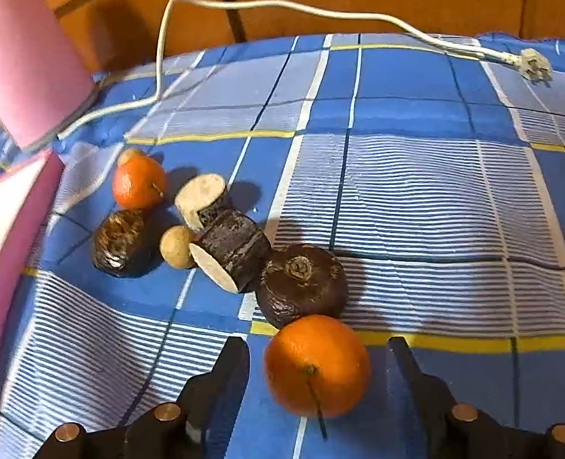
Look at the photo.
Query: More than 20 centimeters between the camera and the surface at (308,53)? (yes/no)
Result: yes
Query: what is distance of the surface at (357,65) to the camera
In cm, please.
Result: 31.3 centimeters
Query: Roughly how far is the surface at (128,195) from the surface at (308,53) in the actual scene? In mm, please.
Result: 252 millimeters
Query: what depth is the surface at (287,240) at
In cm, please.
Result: 19.7 centimeters
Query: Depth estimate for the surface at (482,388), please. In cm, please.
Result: 11.9 centimeters
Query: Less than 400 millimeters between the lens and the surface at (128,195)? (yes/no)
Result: yes
